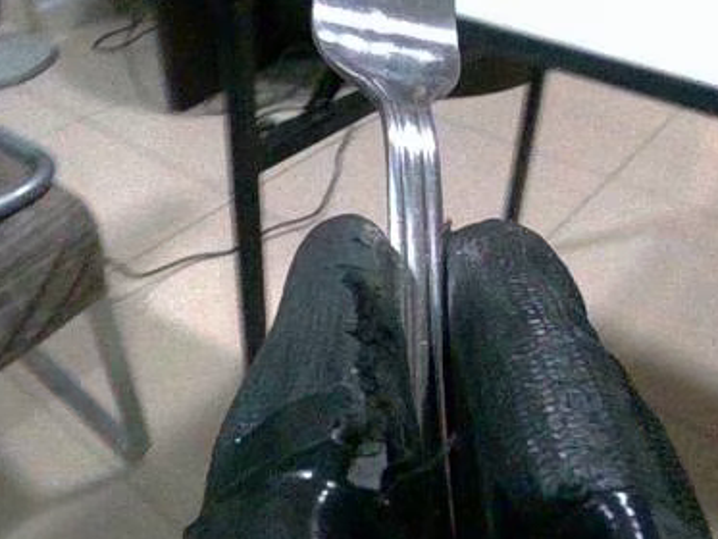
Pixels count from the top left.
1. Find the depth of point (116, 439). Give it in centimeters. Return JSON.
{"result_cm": 98.3}
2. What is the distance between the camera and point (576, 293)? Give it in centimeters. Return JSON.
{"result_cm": 7.9}
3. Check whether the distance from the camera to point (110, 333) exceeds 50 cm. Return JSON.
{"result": true}
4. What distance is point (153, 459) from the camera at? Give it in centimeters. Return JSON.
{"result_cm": 96.7}
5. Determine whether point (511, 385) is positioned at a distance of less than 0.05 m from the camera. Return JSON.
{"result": false}
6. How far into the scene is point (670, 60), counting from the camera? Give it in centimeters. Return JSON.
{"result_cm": 38.9}
